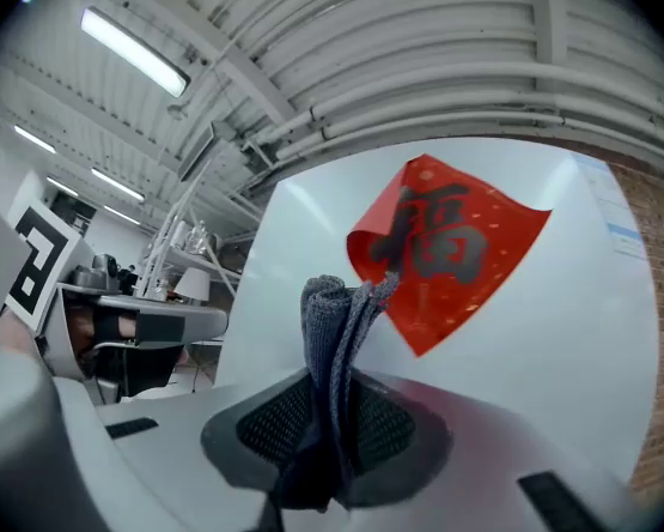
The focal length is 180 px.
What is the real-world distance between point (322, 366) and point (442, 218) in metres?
0.145

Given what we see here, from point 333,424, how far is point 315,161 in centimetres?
177.1

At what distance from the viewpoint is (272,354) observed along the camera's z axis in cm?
18.2

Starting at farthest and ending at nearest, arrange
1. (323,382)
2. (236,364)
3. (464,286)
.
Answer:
(236,364) > (464,286) > (323,382)

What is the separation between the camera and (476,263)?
113mm

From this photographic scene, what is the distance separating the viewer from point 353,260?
0.150 metres

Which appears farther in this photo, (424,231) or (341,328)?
(424,231)

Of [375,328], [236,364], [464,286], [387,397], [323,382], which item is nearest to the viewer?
[387,397]

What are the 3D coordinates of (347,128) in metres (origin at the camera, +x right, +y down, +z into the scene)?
(0.103, -0.902, 1.046)

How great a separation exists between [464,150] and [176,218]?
1109 millimetres

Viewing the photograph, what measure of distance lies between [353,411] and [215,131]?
2.087 meters

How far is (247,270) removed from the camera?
268 millimetres

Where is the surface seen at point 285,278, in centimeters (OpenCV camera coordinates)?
(-5.7, 1.5, 21.5)

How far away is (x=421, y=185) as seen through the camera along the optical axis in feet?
0.535

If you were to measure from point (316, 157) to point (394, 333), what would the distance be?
68.68 inches

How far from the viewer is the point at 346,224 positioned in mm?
197

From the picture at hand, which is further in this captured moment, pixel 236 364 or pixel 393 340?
pixel 236 364

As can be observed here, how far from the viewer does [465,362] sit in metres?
0.099

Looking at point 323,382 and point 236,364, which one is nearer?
point 323,382

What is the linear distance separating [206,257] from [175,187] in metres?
3.037

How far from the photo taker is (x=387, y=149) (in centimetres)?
21.2

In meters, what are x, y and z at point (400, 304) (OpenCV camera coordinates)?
(0.052, 0.029, 0.131)

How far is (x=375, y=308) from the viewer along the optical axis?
3.51 inches
